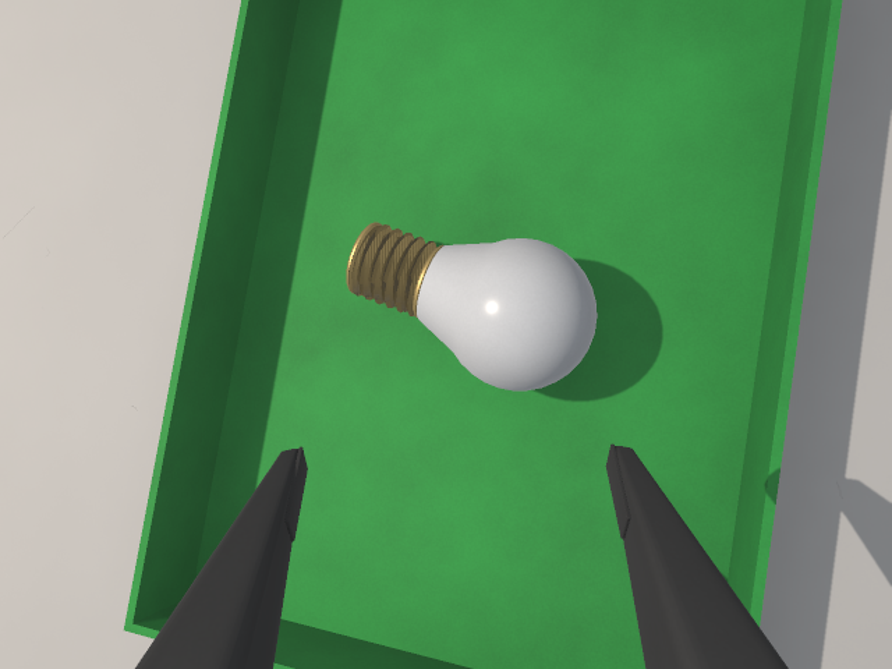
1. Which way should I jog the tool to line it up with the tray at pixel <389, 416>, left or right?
left
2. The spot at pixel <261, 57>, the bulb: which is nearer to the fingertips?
the bulb
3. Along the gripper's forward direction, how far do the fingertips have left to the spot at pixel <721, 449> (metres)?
0.052m
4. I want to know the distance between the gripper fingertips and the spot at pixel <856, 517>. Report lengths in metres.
0.149m
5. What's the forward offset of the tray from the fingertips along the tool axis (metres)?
0.075m
